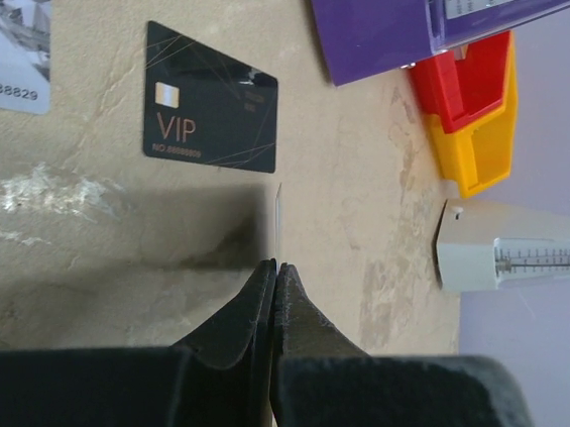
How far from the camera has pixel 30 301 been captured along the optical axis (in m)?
0.124

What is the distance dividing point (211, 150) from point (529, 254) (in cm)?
43.0

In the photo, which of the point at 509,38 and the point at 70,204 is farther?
the point at 509,38

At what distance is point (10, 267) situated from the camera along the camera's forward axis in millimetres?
119

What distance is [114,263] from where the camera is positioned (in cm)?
14.6

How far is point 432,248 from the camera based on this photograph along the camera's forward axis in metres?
0.490

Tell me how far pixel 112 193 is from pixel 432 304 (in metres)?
0.451

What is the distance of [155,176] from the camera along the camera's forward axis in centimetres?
15.9

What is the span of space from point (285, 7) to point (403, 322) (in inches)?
12.63

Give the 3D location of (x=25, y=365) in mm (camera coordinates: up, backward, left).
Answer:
(-12, -33, 21)

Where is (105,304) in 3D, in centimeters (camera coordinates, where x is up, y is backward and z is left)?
(-3.3, -14.4, 6.5)

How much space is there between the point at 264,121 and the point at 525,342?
1.970 ft

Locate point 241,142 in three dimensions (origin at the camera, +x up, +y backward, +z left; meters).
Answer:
(0.036, -0.198, 0.022)

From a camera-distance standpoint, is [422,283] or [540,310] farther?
[540,310]

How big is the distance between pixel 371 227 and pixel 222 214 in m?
0.177

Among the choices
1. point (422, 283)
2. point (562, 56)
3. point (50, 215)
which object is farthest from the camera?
point (562, 56)

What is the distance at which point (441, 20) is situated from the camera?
224mm

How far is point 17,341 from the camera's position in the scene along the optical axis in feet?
0.400

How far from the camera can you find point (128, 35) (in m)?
0.147

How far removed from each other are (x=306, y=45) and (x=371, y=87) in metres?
0.102

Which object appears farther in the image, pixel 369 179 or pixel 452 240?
pixel 452 240

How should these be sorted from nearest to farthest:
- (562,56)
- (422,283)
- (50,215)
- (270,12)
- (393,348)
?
(50,215), (270,12), (393,348), (422,283), (562,56)

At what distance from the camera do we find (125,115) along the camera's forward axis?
0.147 metres
